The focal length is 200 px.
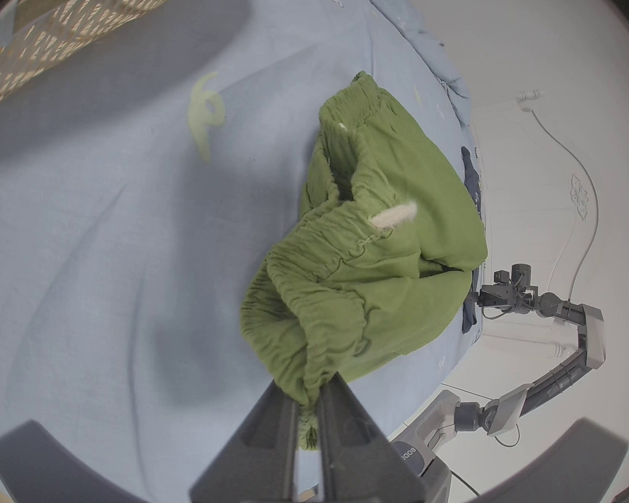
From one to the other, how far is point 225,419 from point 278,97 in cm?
20.0

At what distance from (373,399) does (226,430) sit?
0.156 m

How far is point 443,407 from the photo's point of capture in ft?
1.235

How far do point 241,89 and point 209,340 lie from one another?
143mm

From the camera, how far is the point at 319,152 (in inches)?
4.66

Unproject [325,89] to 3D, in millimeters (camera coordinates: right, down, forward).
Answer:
(11, -138, 143)

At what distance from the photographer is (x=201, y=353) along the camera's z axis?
0.079 meters

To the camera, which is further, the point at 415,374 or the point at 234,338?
the point at 415,374

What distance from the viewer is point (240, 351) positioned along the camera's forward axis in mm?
93

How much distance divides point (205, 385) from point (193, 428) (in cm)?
2.8

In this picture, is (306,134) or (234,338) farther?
(306,134)

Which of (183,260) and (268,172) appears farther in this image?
(268,172)

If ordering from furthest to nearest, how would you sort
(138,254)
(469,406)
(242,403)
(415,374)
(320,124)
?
(469,406) > (415,374) > (320,124) > (242,403) > (138,254)

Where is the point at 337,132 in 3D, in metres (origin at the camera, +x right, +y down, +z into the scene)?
(0.015, -0.075, 0.115)

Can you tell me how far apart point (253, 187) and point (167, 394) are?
11.5cm

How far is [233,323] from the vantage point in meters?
0.092

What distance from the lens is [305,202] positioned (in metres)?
0.121

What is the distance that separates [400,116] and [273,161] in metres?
0.156

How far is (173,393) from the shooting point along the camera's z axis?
0.067m

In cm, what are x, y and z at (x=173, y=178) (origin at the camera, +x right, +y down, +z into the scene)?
(-6.4, -3.5, 7.6)

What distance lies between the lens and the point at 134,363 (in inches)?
2.30

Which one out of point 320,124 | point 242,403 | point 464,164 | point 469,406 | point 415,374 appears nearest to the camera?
point 242,403

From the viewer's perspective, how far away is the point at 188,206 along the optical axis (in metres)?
0.081
